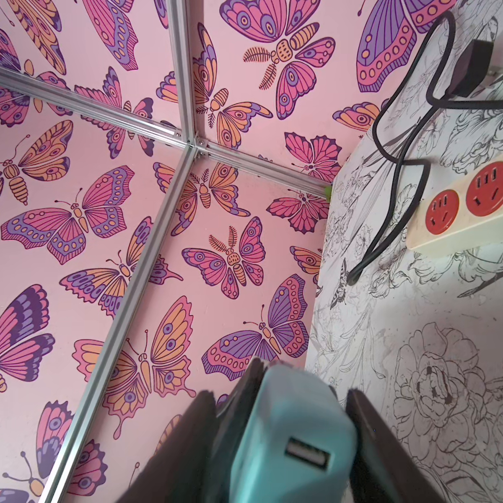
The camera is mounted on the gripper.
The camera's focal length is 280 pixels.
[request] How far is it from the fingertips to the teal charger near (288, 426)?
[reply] 2.4 centimeters.
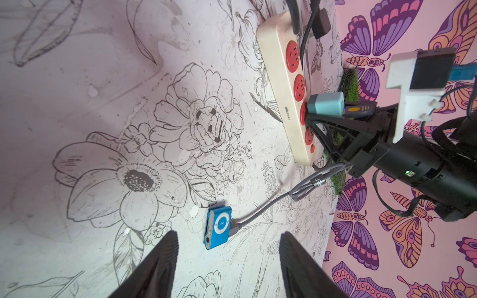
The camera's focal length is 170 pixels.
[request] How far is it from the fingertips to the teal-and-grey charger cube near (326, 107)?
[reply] 23.6 centimeters.
